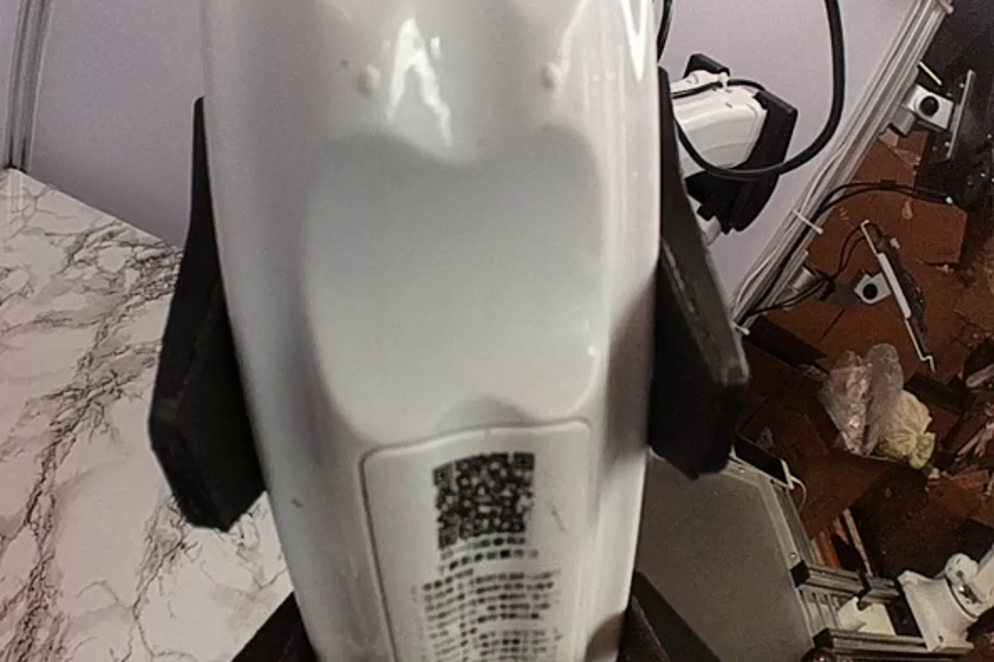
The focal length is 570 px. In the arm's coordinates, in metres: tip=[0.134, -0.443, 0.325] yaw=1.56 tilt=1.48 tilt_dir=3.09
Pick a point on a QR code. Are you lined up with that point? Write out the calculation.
QR code: pixel (485, 493)
Where the gripper would land if lowered vertically: (473, 602)
Offset right in the picture: about -0.018 m (measured parallel to the ground, though from here the point appears right of the landing spot)
Offset up in the picture: about -0.014 m (measured parallel to the ground, though from here the point appears above the landing spot)
Picture right, in the arm's axes = (cos(yaw), sin(yaw)) = (cos(1.56), sin(1.56)) = (0.011, 1.000)
Picture up, in the arm's axes = (-sin(yaw), cos(yaw)) = (-1.000, 0.011)
Move = offset right * picture right + offset up * picture up = -0.018 * (0.011, 1.000) + (-0.014) * (-1.000, 0.011) = (0.014, -0.018) m
Target = tip + move = (0.134, -0.443) + (0.014, -0.018) = (0.148, -0.461) m
Distance to move = sqrt(0.014^2 + (-0.018)^2) = 0.023 m
Lined up (within 0.02 m)? 0.023 >= 0.02, so no
